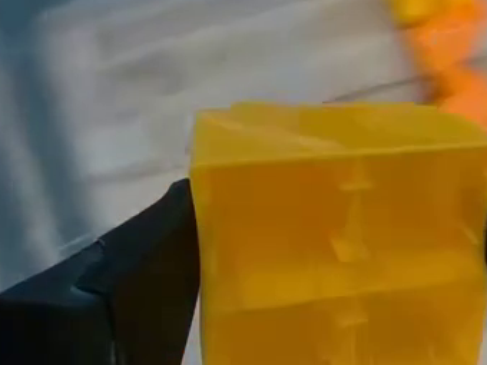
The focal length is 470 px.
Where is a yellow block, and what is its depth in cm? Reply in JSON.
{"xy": [343, 189], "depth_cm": 9.1}
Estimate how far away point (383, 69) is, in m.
0.37
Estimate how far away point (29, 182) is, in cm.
37.8
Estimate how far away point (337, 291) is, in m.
0.10
